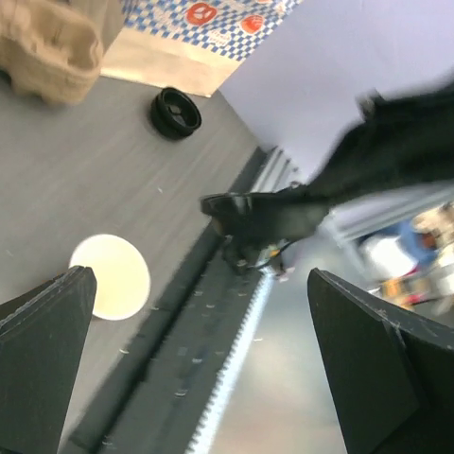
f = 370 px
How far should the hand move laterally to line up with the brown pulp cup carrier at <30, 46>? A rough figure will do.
left 0.19 m

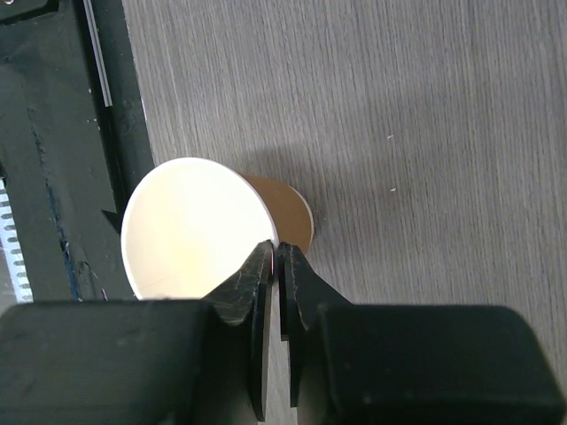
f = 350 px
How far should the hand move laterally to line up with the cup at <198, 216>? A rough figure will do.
left 0.04 m

